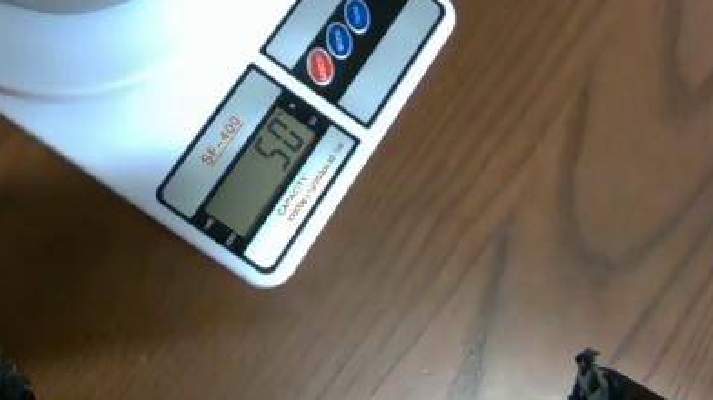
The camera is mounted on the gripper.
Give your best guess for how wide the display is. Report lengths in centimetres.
1.9 centimeters
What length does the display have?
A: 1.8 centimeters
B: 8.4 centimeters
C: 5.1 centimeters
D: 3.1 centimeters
C
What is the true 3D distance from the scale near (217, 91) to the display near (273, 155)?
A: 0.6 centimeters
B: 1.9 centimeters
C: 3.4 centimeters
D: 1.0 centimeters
C
